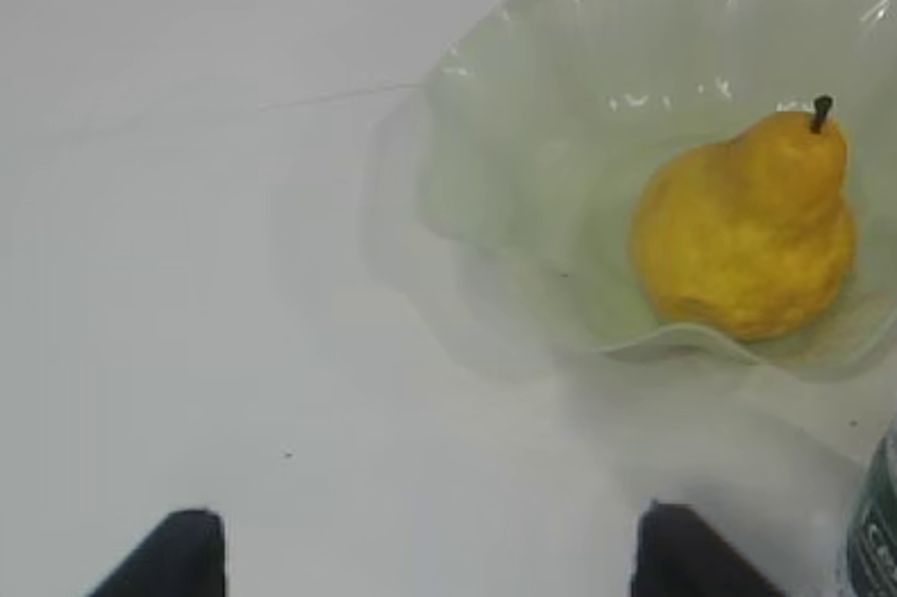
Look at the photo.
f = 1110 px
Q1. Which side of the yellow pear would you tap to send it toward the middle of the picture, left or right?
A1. right

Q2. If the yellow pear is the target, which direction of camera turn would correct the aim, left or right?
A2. right

